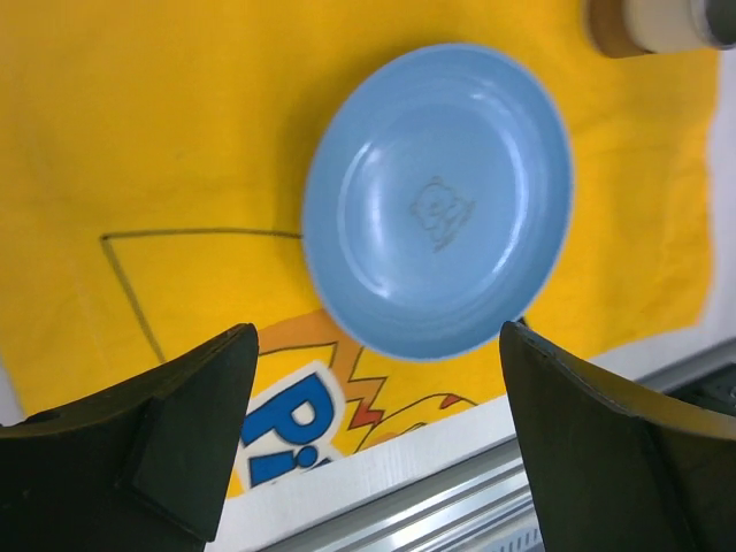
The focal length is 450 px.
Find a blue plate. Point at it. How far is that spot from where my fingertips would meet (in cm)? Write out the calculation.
Where the fingertips would meet: at (376, 334), depth ≈ 14.9 cm
Blue plate: at (435, 217), depth ≈ 30.6 cm
Ahead = object depth - fingertip depth = 30.6 - 14.9 = 15.7 cm
Right of the fingertips ≈ 4.1 cm
Down from the fingertips ≈ -5.9 cm
Straight-line distance = √(ahead² + right² + down²) = √(15.7² + 4.1² + (-5.9)²) = 17.3 cm
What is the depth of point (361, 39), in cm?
25.4
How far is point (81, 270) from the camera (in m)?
0.229
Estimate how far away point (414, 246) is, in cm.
30.6
